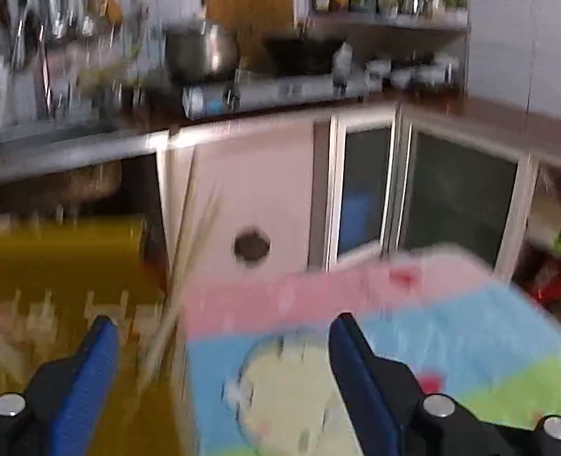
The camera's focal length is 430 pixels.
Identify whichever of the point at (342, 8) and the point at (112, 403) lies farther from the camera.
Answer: the point at (342, 8)
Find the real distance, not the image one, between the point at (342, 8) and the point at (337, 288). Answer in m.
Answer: approximately 1.7 m
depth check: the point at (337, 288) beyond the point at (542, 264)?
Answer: no
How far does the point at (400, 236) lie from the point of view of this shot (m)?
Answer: approximately 1.7 m
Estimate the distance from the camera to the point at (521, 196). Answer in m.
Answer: approximately 1.2 m
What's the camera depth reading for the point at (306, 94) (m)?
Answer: approximately 1.4 m
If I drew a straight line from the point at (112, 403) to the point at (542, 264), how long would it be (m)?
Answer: approximately 1.6 m
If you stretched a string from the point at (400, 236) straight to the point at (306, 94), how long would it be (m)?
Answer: approximately 0.7 m
